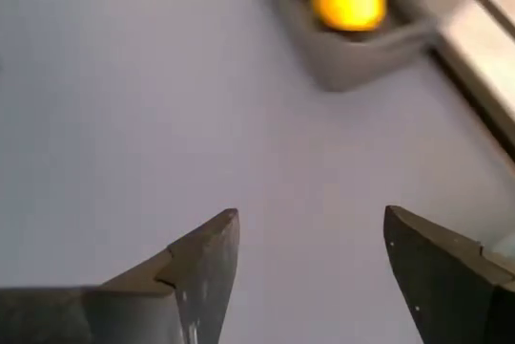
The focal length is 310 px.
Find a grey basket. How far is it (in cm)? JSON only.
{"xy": [349, 58], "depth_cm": 27.3}
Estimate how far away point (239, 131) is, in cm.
30.9
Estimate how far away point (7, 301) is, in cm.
3.4
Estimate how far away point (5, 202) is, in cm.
27.3
